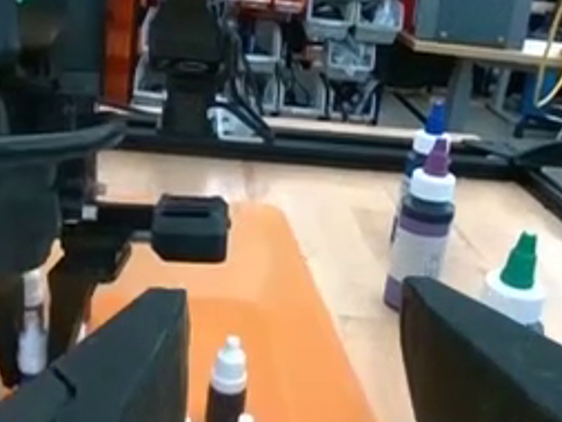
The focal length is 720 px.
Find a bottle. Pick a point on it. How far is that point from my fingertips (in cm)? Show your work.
Where the fingertips would meet: at (299, 302), depth ≈ 10.9 cm
Bottle: at (429, 212), depth ≈ 46.8 cm
Forward = object depth - fingertip depth = 46.8 - 10.9 = 35.9 cm
Right of the fingertips ≈ 12.1 cm
Down from the fingertips ≈ 0.2 cm
Straight-line distance = √(forward² + right² + down²) = √(35.9² + 12.1² + 0.2²) = 37.9 cm
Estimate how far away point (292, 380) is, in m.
0.390
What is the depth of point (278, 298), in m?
0.456
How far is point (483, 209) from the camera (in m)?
0.687
